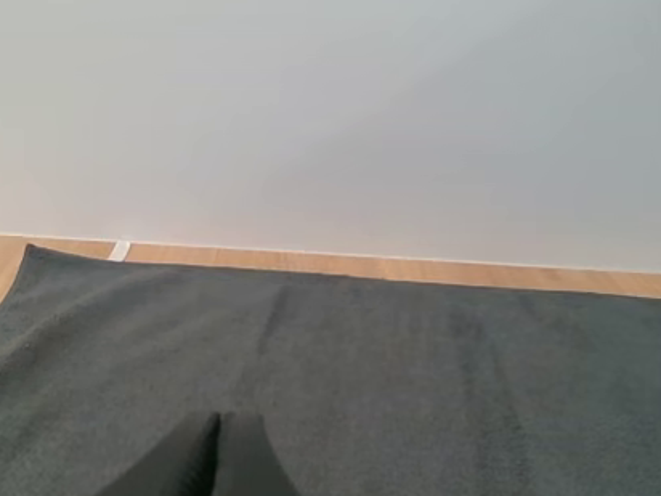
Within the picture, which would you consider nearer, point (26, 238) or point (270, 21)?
point (270, 21)

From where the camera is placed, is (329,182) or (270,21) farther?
(329,182)

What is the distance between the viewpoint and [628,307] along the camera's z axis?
17.86 inches

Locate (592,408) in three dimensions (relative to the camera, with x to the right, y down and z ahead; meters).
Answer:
(0.145, 0.089, 0.349)

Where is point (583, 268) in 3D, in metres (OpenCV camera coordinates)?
(0.199, 0.017, 0.506)

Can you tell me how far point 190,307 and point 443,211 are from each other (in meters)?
0.205

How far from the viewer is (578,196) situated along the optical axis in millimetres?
478

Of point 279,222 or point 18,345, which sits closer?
point 18,345

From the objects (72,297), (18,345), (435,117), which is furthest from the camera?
(435,117)

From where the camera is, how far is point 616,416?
34.5 cm

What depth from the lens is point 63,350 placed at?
0.352 metres

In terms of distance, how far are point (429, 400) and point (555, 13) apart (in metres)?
0.262

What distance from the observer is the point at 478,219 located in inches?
19.11

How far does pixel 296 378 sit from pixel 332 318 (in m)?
0.068

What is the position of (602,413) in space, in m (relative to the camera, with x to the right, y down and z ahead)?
(0.149, 0.091, 0.347)

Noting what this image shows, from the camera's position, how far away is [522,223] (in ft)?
1.602

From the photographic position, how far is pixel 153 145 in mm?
453

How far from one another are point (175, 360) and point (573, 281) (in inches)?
12.12

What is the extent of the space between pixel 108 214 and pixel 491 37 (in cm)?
30.5

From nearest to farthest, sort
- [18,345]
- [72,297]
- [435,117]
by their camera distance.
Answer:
[18,345], [72,297], [435,117]

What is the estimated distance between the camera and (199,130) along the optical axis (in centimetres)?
44.8

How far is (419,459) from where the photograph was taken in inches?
11.88

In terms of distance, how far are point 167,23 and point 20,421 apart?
0.875 ft
